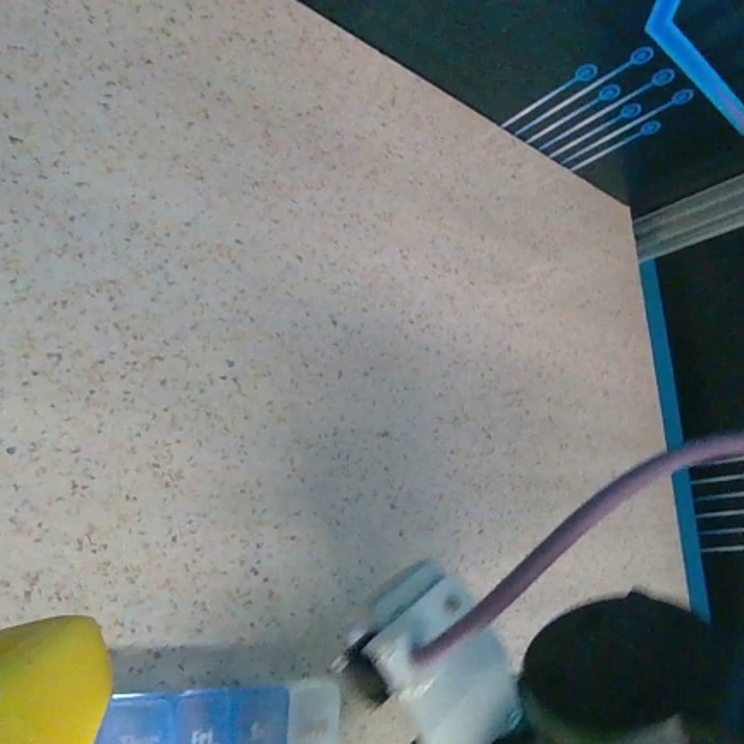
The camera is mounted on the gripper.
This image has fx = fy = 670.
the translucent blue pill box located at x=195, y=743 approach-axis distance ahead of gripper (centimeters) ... 12.0
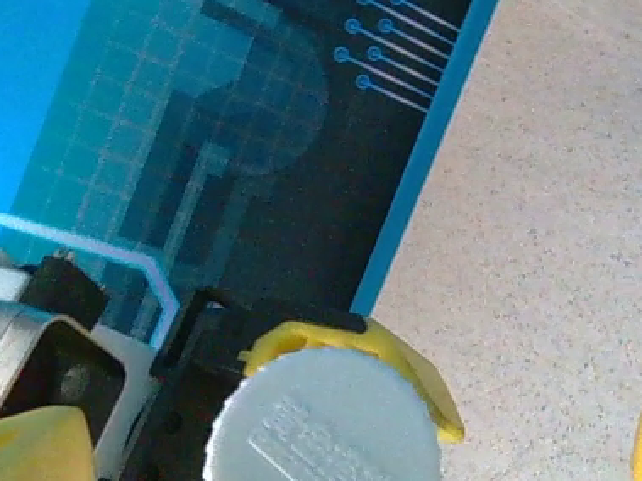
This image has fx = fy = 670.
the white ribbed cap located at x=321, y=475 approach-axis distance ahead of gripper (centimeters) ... 1.5
